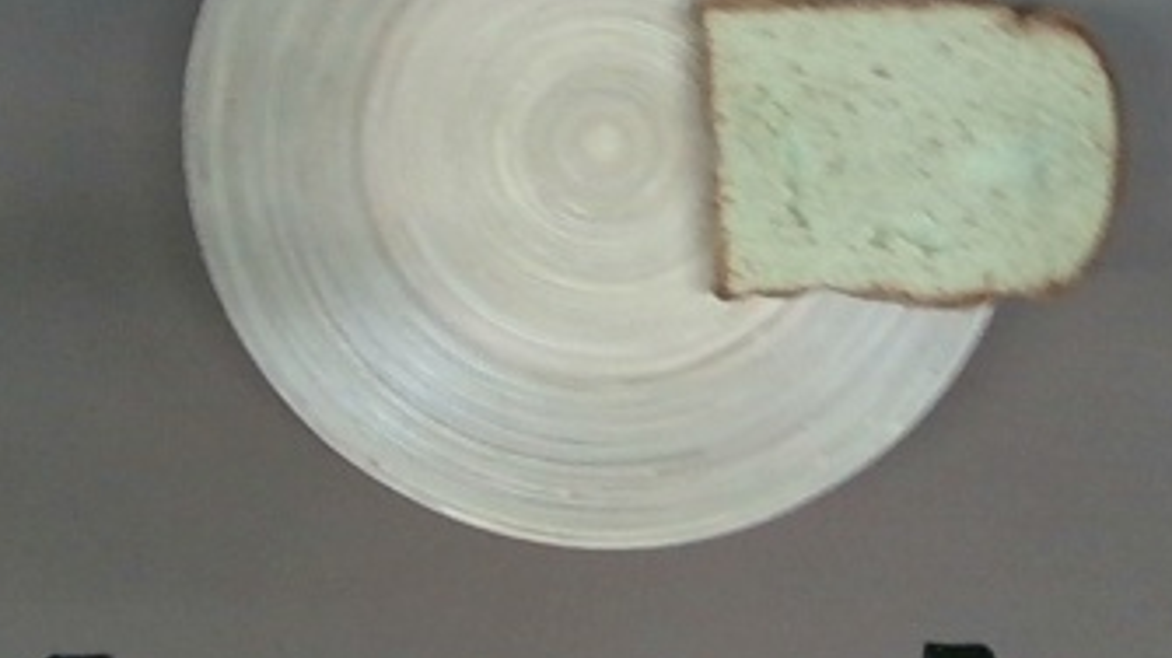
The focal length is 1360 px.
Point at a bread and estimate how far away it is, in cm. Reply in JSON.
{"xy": [918, 148], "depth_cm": 46.8}
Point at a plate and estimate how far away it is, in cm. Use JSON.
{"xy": [442, 110], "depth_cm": 51.2}
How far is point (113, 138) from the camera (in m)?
0.531
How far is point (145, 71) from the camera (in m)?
0.524
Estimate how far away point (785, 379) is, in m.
0.522
